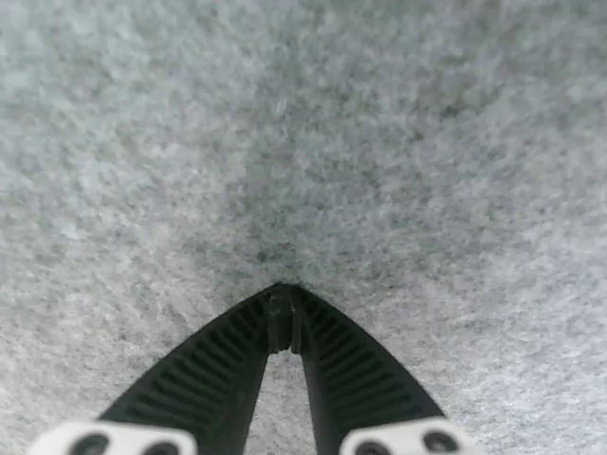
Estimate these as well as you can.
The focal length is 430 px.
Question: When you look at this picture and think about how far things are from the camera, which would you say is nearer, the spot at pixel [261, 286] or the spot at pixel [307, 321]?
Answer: spot at pixel [307, 321]

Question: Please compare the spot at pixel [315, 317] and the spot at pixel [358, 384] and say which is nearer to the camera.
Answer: spot at pixel [358, 384]

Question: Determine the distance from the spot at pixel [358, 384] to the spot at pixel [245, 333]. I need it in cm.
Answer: 3.3

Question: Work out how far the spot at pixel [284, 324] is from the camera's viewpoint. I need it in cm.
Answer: 12.0

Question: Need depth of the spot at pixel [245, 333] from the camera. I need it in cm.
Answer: 11.1

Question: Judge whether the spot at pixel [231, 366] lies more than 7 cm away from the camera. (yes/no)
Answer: yes

